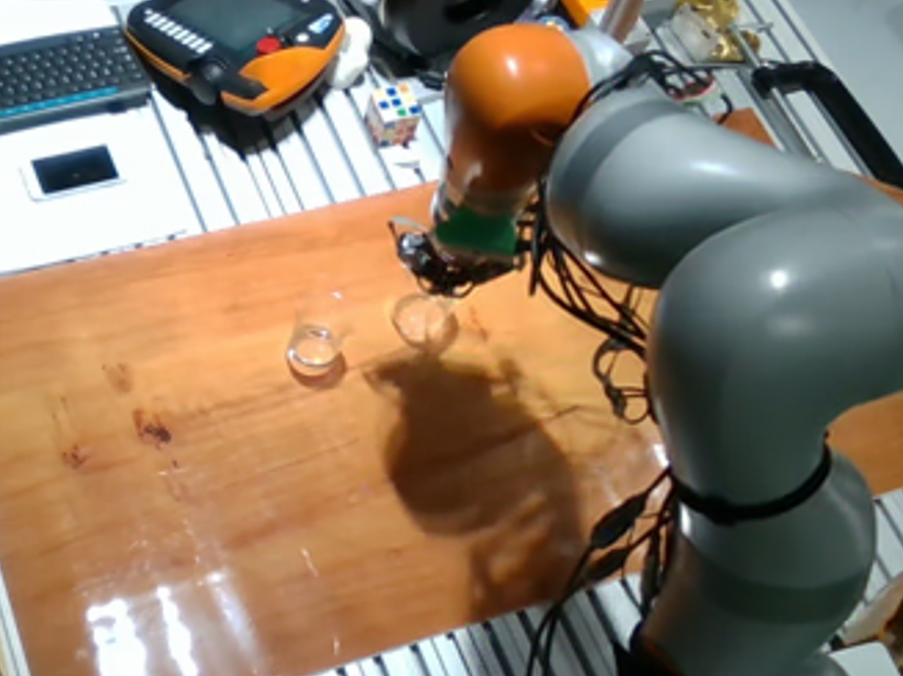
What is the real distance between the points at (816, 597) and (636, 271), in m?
0.26
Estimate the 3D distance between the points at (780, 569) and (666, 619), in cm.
11.1
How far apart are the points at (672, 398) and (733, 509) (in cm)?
9.7
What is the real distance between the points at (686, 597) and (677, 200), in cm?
28.7
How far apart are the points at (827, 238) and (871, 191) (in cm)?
8.2
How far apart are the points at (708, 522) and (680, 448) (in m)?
0.07
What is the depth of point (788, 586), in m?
0.86
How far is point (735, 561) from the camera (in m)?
0.87
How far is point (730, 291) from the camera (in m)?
0.76
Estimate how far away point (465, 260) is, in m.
1.32
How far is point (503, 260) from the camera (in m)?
1.38
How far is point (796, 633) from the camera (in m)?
0.88
